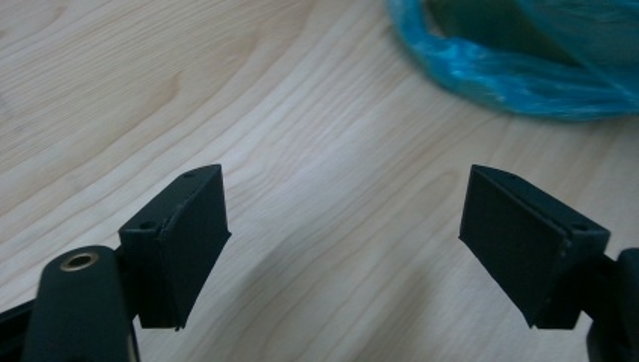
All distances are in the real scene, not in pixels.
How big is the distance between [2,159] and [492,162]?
0.689 feet

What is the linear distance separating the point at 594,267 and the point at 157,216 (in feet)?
0.302

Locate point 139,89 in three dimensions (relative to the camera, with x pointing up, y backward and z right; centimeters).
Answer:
(4.5, -15.9, -8.8)

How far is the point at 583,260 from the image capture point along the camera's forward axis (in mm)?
66

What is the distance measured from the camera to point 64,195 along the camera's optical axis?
130mm

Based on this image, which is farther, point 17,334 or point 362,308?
point 362,308

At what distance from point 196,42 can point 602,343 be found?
19.8cm

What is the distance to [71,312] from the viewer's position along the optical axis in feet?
0.172

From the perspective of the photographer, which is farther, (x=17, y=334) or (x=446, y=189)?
(x=446, y=189)

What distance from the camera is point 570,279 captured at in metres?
0.068

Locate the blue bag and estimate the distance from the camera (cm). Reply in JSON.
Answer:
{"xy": [520, 68], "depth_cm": 15.3}

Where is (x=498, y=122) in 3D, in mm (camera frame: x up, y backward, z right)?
(28, -154, 84)

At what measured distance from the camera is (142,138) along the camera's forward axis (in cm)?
14.5

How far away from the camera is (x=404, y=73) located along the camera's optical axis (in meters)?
0.169

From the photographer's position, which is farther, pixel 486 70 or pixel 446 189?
pixel 486 70

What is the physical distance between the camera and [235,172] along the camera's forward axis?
0.137 m

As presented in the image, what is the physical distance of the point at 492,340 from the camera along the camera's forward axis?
0.352ft

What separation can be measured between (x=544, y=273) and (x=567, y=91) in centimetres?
12.0
